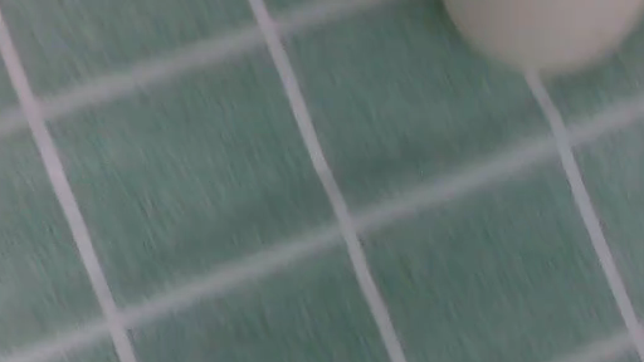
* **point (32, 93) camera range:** 8 inches
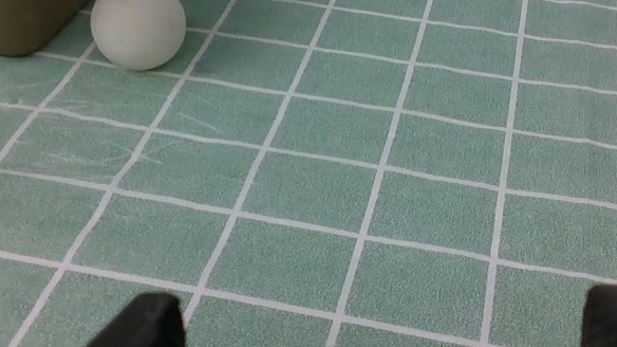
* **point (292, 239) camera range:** 14 inches
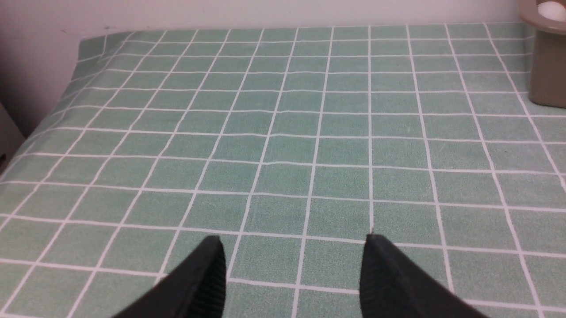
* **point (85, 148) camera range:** 15 inches
